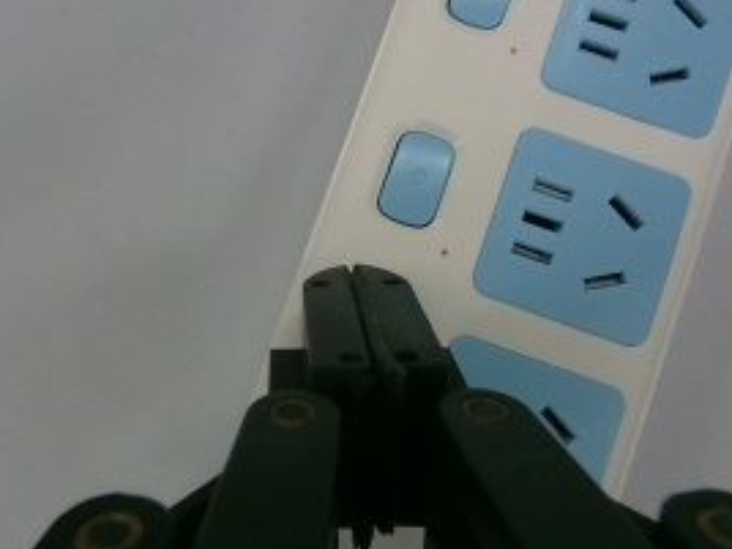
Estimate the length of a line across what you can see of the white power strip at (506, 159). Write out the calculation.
Physical span ≈ 7.0 cm
Edges: (356, 111), (705, 223)
Span in pixels = sqrt((705 - 356)^2 + (223 - 111)^2) = 367 px
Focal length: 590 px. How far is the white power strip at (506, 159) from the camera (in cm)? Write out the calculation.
Distance = focal length * physical span / span in pixels = 590 * 7.0 / 367 = 11.3 cm
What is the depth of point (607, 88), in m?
0.114
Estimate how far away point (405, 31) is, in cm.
11.6
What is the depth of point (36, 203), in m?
0.145
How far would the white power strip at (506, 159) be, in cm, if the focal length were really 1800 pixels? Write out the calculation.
Distance = focal length * physical span / span in pixels = 1800 * 7.0 / 367 = 34.3 cm
